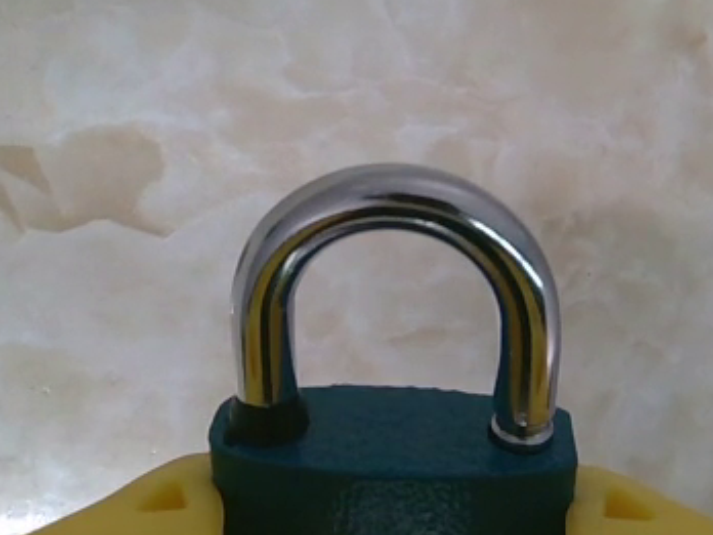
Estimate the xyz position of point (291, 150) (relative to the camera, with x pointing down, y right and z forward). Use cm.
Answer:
(-3.3, -1.8, 22.4)

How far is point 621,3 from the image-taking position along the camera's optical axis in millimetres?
269

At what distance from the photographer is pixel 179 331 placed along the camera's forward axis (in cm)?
22.1

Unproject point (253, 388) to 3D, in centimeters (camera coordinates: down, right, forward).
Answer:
(1.2, -1.0, 8.2)

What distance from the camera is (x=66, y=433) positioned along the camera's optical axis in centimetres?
21.3

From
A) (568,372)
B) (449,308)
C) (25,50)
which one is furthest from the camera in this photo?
(568,372)

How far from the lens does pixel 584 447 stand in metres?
0.307

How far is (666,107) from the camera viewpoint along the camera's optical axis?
0.950 feet

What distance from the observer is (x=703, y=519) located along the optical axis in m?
0.078

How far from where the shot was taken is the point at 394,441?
0.081 metres

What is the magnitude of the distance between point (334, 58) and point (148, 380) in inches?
4.00

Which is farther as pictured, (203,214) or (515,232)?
(203,214)

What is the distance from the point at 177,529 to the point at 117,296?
0.464 feet

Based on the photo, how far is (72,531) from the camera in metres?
0.076

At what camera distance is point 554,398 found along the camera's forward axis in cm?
7.9

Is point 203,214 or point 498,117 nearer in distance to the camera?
point 203,214

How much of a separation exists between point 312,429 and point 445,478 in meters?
0.016

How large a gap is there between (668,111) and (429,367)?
5.16 inches

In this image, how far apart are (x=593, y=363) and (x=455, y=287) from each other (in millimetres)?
73

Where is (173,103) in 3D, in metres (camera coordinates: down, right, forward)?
(-0.042, -0.047, 0.206)

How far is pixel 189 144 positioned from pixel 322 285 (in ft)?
0.189

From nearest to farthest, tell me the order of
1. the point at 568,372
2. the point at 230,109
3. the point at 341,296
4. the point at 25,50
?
the point at 25,50
the point at 230,109
the point at 341,296
the point at 568,372

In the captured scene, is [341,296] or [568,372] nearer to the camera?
[341,296]
